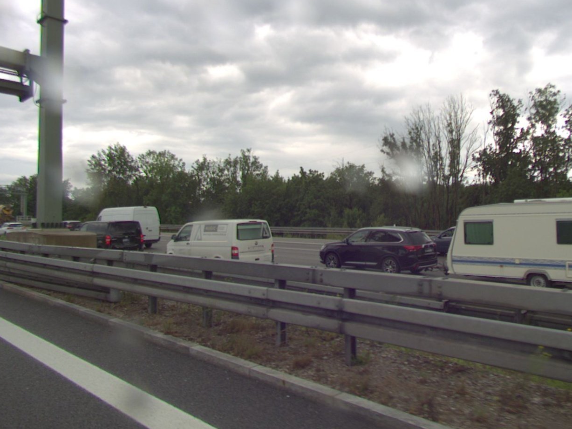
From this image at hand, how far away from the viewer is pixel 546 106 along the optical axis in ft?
193

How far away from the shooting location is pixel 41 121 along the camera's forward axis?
15956 mm

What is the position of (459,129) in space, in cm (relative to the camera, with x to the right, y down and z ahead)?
(2415, -1144, 6222)

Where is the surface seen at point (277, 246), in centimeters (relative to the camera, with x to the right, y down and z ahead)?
(-22, 107, 1596)

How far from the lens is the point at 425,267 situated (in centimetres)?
1438

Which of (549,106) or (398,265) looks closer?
(398,265)

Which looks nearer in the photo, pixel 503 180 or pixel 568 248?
pixel 568 248

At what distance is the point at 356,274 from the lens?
17165 millimetres

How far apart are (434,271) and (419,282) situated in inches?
23.7

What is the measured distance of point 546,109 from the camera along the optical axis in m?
58.7

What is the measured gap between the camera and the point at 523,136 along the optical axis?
61936 millimetres

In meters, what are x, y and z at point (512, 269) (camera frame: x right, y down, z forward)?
(6.22, 1.47, 12.22)

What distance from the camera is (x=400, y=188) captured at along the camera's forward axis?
74.1 meters

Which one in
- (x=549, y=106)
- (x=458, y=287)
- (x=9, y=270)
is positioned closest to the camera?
(x=9, y=270)

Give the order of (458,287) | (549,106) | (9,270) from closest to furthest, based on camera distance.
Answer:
1. (9,270)
2. (458,287)
3. (549,106)

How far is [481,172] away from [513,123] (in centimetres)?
784

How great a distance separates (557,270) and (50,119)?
51.7ft

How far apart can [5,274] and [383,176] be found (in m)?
67.1

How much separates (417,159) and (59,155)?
205 feet

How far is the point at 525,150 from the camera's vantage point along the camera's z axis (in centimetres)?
6459

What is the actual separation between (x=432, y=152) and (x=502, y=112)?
14.5 m

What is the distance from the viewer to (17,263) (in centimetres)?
994

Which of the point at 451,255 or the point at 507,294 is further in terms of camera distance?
the point at 451,255
